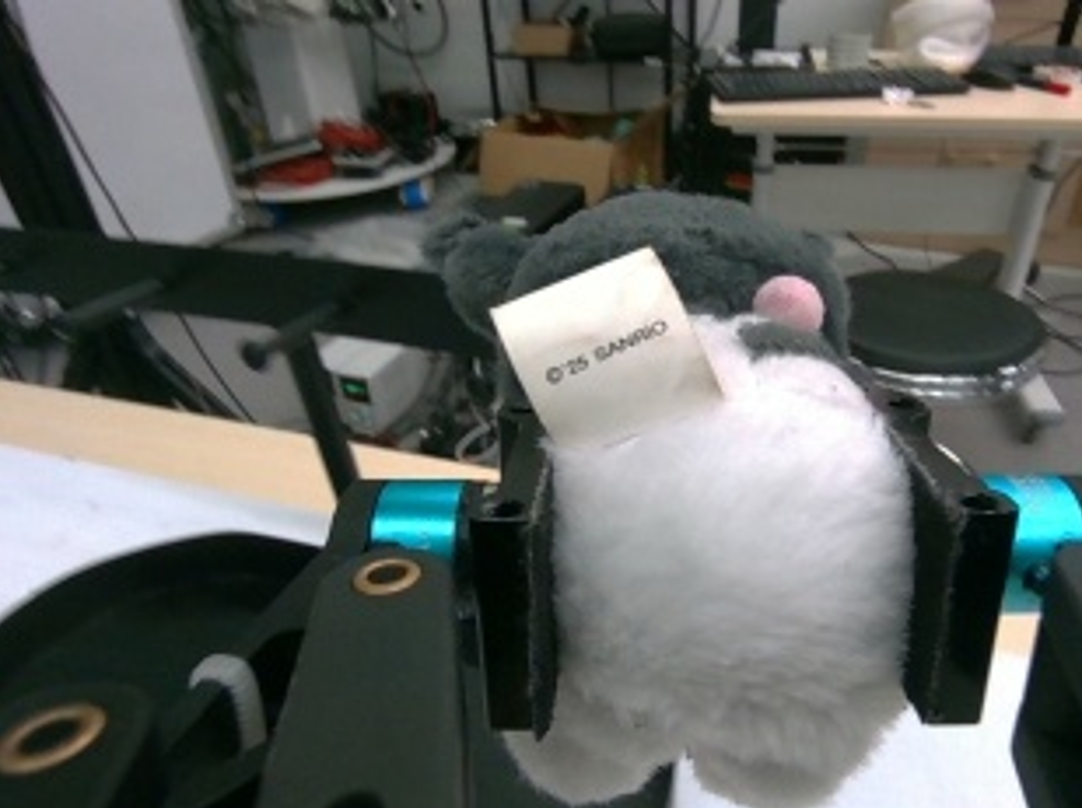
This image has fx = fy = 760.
How does the black keyboard at (737, 82) compare with the plush toy in distance from the camera? Answer closer or farther.
Answer:
farther
Would a robot that picked up the black keyboard at (737, 82) and carried it to the paper tag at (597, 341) need to move it farther from the camera or closer to the camera?
Answer:
closer
The paper tag doesn't move. Which direction in the frame, up or down, does the black keyboard at (737, 82) have to travel to reach it?
Answer:
down
To reach the black keyboard at (737, 82) in this image, which way should the plush toy go vertically?
Answer:
up
Say right or left: which way should the black keyboard at (737, 82) move to be centred horizontally in this photo?
Answer:
left
Is the paper tag skinnier than 2in? (Y/N)
Answer:
Y
